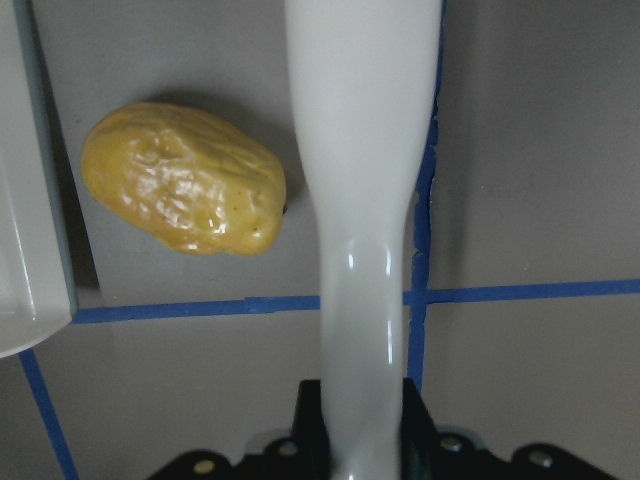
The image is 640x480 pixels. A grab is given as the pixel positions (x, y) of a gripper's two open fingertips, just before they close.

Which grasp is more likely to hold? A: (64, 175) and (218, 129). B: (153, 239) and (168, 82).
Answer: B

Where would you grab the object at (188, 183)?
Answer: [[148, 235], [225, 92]]

